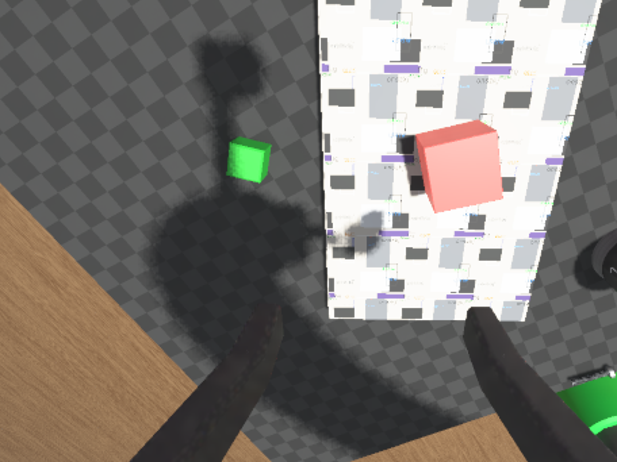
From the wrist camera's point of view, how high or low is the block at x=460, y=165 relative to the gripper's aim? (Unit: centimeters) Leave out the unit. Count up as positive.

3.6

In the gripper's frame, what is the left/right and up/down move toward the book? (Unit: centimeters) Leave out the unit. Positive means right and up.

[3.6, 7.8]

Which way must you shift to be aligned with the block at x=460, y=165: left or right?

right

Give the sideways, vertical and forward/back distances from the fingertips to the block at x=248, y=160. (Unit: centimeters) Leave out the unit. Use signs: + is right and up and forward.

[-8.2, 3.0, 13.2]

